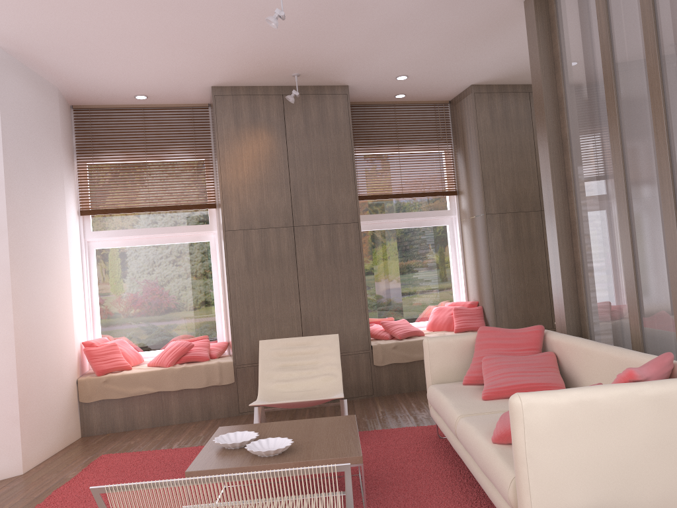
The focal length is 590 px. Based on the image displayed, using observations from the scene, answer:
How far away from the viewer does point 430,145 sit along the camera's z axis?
273 inches

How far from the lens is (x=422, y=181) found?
6882 mm

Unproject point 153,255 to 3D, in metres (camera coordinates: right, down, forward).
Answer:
(-1.98, 0.02, 6.27)

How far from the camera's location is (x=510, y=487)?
2269mm

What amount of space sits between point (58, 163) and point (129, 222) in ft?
3.36

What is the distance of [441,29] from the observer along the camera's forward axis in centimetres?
491

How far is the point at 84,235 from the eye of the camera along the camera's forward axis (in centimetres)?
605

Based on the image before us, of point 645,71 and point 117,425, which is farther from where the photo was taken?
point 117,425

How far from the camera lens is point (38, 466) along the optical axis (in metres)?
4.50

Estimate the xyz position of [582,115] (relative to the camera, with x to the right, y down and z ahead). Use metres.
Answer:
(1.64, -0.93, 3.95)

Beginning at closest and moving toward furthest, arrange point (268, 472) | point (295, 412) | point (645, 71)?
point (268, 472), point (645, 71), point (295, 412)

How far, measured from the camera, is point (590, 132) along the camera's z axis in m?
3.84

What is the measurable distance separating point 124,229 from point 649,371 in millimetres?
5202

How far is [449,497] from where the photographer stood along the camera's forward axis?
10.4 feet

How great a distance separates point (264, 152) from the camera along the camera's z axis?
589 cm

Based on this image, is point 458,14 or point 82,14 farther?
point 458,14

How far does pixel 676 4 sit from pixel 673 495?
2.12 meters

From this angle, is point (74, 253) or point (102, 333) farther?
point (102, 333)

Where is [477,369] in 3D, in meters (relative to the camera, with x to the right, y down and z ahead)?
(0.94, 0.79, 4.00)

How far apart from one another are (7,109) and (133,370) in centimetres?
253

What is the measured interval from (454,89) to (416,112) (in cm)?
54

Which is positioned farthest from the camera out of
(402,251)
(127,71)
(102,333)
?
(402,251)

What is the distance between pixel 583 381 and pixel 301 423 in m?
1.69
